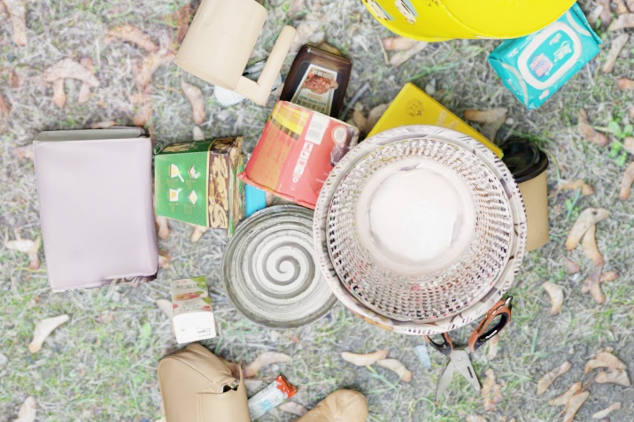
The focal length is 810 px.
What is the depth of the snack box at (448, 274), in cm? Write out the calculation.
Opposite edges: (454, 217), (454, 316)
Actual size across the view ≈ 14.3 cm
Size in pixels = 316 - 217 = 99 px
Distance = focal length * actual size / size in pixels = 810 * 14.3 / 99 = 117.0 cm
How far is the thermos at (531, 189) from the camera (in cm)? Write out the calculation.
Opposite edges: (515, 136), (543, 246)
Actual size across the view ≈ 15.7 cm
Size in pixels = sqrt((543 - 515)^2 + (246 - 136)^2) = 114 px
Distance = focal length * actual size / size in pixels = 810 * 15.7 / 114 = 111.6 cm
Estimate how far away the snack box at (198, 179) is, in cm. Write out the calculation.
Opposite edges: (229, 136), (229, 233)
Actual size across the view ≈ 12.6 cm
Size in pixels = 233 - 136 = 97 px
Distance = focal length * actual size / size in pixels = 810 * 12.6 / 97 = 105.2 cm
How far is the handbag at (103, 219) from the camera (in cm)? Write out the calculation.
Opposite edges: (95, 128), (95, 287)
Actual size across the view ≈ 20.5 cm
Size in pixels = 287 - 128 = 159 px
Distance = focal length * actual size / size in pixels = 810 * 20.5 / 159 = 104.4 cm
